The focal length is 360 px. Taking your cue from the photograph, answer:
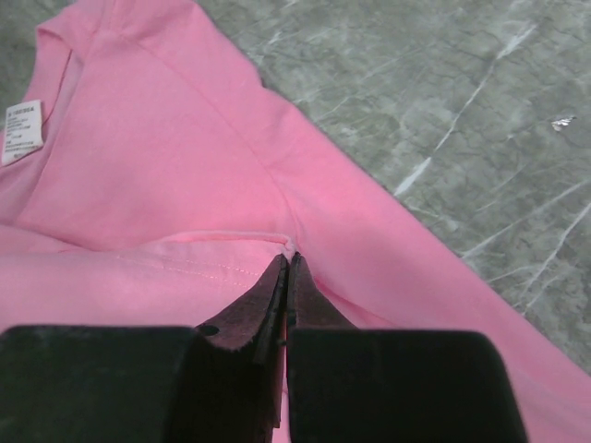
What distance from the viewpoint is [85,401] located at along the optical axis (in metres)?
0.03

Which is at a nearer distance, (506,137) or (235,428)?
(235,428)

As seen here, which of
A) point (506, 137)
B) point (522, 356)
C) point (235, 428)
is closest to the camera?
point (235, 428)

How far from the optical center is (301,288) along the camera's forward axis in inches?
4.16

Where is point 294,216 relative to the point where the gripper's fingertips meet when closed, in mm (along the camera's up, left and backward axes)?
(21, 0, -85)

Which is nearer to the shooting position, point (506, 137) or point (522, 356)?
point (522, 356)

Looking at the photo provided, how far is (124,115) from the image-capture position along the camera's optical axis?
24.2cm

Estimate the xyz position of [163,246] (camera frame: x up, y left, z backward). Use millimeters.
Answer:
(-16, 83, -217)

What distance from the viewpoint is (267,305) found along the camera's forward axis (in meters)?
0.09

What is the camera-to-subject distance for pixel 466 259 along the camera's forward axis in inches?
9.05

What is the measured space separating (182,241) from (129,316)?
6.0 centimetres

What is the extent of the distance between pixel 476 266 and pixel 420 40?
0.496ft

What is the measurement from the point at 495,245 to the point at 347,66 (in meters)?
0.15

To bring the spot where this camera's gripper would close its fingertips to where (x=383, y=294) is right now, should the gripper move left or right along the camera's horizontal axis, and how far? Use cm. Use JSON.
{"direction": "right", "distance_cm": 5.4}

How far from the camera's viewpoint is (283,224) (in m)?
0.23

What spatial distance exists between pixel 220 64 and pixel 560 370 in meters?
0.28

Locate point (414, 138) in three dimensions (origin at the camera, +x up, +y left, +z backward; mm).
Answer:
(52, -72, -235)

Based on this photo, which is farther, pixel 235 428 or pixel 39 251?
pixel 39 251

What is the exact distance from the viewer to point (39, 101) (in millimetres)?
247

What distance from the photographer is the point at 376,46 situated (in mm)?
239

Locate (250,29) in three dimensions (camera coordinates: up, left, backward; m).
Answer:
(0.129, 0.035, -0.245)

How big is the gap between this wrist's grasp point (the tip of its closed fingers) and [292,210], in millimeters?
89

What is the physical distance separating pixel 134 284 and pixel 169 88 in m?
0.13

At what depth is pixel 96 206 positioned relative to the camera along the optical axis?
24.2 cm

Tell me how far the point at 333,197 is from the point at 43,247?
0.643 feet

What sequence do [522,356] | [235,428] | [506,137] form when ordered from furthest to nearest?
[506,137] > [522,356] > [235,428]

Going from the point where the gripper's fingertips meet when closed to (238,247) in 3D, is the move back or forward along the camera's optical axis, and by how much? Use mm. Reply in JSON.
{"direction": "forward", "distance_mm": 51}
